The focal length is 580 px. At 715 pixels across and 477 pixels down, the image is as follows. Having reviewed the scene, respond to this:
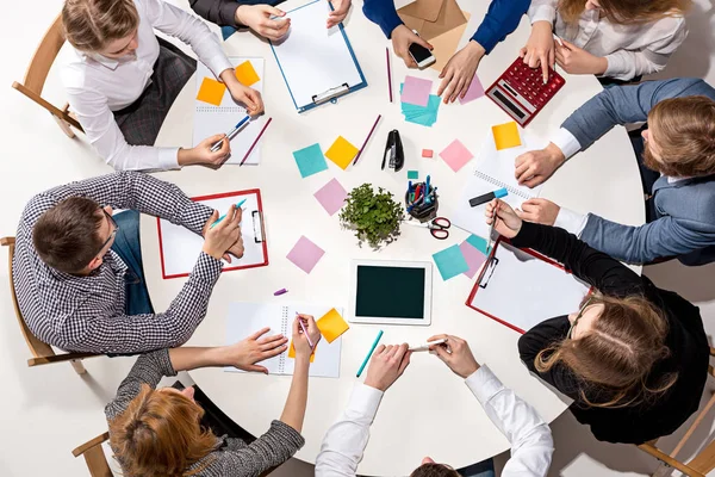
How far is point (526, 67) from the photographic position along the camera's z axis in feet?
6.25

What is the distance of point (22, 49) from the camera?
2.77 m

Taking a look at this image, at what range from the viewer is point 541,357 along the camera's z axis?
5.47 ft

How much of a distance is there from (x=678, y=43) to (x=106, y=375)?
2573 millimetres

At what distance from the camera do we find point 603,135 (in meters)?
1.85

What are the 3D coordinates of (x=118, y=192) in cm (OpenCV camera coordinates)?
(-74, -14, 179)

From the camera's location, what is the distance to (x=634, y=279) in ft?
5.65

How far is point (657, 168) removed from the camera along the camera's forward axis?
174 centimetres

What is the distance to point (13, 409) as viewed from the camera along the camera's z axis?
2477mm

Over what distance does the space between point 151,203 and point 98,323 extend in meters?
0.38

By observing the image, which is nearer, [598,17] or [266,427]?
[266,427]

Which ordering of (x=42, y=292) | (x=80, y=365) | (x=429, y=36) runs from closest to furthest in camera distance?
(x=42, y=292), (x=429, y=36), (x=80, y=365)

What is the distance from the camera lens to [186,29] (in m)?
1.95

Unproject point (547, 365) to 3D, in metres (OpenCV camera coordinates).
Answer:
(0.52, 0.35, 1.60)

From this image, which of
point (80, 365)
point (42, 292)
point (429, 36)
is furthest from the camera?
point (80, 365)

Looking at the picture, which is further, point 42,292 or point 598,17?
point 598,17

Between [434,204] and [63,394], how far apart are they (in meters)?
1.82

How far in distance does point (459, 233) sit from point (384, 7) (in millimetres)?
775

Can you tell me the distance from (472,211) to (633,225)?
1.63ft

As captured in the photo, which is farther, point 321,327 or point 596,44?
point 596,44

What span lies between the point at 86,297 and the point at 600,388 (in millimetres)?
1480

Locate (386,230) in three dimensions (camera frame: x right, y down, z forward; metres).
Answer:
(0.08, -0.02, 1.70)

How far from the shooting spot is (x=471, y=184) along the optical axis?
1830 millimetres
